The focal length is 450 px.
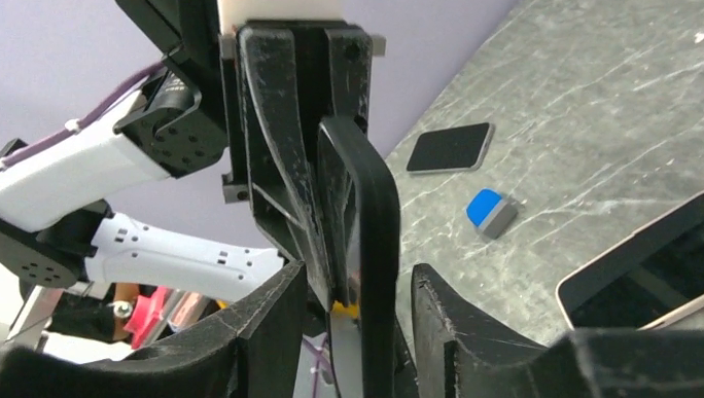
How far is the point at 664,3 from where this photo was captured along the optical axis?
17.96 inches

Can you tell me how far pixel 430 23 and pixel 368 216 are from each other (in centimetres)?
64.4

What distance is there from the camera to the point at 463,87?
68.9cm

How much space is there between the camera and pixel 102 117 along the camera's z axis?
361 mm

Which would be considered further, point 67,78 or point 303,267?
point 67,78

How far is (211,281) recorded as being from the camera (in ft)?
1.591

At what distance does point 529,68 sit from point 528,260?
0.921 ft

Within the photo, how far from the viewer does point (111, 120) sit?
34.8 centimetres

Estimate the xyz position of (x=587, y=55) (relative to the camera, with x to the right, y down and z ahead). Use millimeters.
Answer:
(275, -168, 510)

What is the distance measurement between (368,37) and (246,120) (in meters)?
0.069

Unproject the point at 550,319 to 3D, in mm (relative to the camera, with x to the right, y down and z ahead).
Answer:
(179, 109, 390)

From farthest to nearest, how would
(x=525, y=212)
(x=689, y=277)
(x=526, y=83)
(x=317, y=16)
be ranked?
(x=526, y=83)
(x=525, y=212)
(x=689, y=277)
(x=317, y=16)

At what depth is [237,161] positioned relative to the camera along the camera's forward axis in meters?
0.243

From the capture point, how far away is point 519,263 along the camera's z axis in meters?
0.446

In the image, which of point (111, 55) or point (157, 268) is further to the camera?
point (111, 55)

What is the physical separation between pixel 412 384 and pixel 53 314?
30.29 inches

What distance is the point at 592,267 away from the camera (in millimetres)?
368

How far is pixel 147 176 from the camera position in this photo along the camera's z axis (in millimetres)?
361

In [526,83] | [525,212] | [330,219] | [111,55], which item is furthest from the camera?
[111,55]

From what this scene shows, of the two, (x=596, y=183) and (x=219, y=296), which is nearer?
(x=596, y=183)

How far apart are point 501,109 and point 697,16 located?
226mm

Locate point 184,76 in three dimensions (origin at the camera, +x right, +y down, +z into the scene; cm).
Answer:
(-10.8, -7.9, 29.8)

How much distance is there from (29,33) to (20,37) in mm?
14
